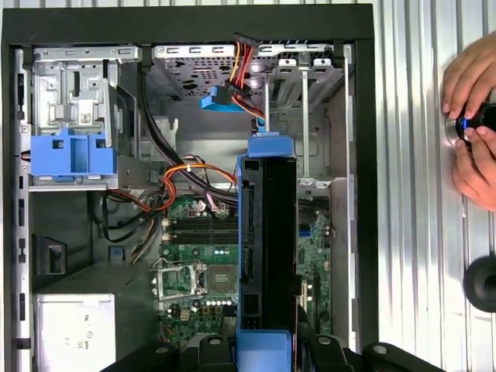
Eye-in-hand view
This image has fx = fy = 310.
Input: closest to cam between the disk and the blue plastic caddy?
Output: disk
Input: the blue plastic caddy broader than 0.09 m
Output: No
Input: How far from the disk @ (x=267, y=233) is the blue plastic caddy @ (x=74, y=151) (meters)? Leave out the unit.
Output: 0.250
